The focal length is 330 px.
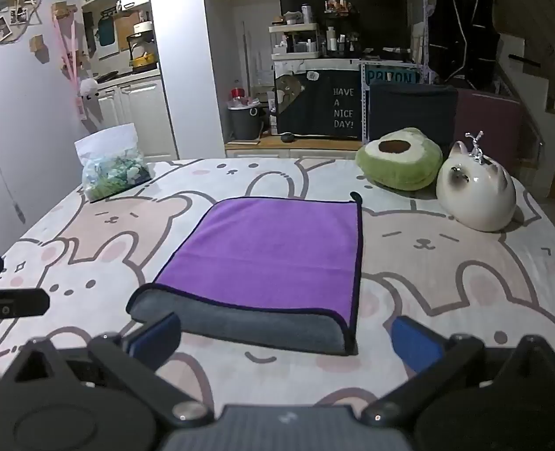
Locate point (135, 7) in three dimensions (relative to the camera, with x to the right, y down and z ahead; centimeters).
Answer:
(-113.7, -174.7, 199.3)

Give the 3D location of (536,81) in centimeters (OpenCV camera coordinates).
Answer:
(174.0, -101.5, 153.1)

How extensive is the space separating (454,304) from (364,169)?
34.9 cm

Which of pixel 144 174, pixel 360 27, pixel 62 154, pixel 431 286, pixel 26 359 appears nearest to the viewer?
pixel 26 359

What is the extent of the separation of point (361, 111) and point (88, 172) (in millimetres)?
1870

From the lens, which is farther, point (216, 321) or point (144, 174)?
point (144, 174)

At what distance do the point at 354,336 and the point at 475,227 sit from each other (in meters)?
0.330

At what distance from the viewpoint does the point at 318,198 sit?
636 mm

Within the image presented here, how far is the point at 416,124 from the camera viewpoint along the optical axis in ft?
4.047

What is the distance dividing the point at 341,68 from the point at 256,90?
834mm

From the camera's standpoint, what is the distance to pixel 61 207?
73.8 centimetres

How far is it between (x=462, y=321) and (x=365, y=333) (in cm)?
13.1

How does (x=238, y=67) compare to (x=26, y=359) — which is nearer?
(x=26, y=359)

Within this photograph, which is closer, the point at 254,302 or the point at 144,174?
the point at 254,302

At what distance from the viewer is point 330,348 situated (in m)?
0.343

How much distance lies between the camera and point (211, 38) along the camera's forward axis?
6.633 feet

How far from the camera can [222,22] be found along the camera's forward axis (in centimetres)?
210.6

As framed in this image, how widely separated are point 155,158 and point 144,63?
2.758 ft

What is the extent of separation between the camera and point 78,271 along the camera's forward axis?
1.671ft

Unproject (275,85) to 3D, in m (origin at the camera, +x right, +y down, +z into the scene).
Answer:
(-0.017, -1.009, 2.200)

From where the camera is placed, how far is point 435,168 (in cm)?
57.9

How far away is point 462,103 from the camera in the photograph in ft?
5.225

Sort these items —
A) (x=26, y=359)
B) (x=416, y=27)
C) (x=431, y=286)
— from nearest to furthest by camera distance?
(x=26, y=359), (x=431, y=286), (x=416, y=27)
